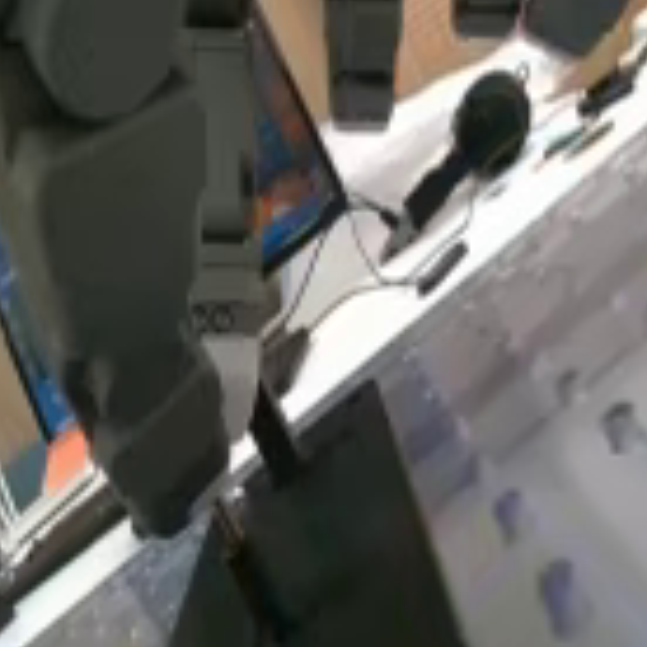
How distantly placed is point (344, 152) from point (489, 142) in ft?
0.741

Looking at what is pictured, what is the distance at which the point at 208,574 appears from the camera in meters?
0.187

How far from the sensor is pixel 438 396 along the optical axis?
202 millimetres

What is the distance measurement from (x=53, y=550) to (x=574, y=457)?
2.576ft

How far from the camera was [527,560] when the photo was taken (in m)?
0.114

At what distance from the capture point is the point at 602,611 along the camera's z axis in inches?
3.69

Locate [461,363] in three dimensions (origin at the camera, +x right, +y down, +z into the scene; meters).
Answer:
(0.045, 0.009, 0.210)

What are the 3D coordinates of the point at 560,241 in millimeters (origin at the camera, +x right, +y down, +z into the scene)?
(88, -23, 237)

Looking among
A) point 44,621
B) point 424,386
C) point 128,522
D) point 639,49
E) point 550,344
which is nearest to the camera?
point 550,344

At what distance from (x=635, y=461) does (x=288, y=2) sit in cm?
262.5

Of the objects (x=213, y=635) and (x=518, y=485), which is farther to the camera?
(x=213, y=635)

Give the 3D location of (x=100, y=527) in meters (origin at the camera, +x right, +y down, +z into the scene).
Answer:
(-0.260, 0.178, 0.763)

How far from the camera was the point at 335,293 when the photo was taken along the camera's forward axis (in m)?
1.014

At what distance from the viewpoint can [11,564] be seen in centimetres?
94.3

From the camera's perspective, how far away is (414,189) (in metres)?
0.922

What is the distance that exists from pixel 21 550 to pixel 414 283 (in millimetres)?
680

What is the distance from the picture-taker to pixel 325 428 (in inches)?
8.73

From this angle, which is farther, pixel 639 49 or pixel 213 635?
pixel 639 49

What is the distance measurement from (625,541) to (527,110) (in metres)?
0.812

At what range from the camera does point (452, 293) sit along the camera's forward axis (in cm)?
27.5

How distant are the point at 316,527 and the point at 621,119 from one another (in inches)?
23.38

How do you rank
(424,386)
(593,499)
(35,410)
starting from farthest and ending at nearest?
(35,410) → (424,386) → (593,499)
